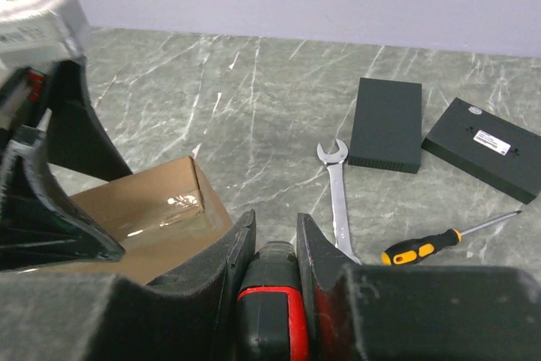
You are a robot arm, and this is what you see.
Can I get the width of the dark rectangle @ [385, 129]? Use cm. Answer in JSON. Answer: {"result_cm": 9.9}
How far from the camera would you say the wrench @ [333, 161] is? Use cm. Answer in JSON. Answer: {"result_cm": 48.3}
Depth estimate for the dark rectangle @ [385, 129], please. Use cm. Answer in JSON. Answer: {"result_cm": 48.4}
